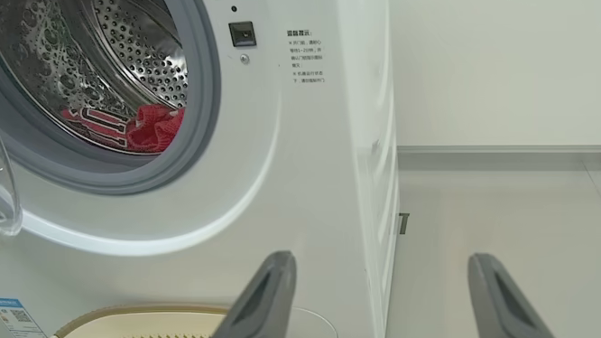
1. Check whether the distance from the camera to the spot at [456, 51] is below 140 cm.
yes
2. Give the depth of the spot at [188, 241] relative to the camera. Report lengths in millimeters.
Looks like 515 mm.
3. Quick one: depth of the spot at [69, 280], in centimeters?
It's 58.0 cm away.
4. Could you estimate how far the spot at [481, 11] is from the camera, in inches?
Depth: 34.7 in.
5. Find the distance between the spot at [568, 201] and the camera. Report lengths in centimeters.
I'd estimate 83.7 cm.
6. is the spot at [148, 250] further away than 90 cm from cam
no
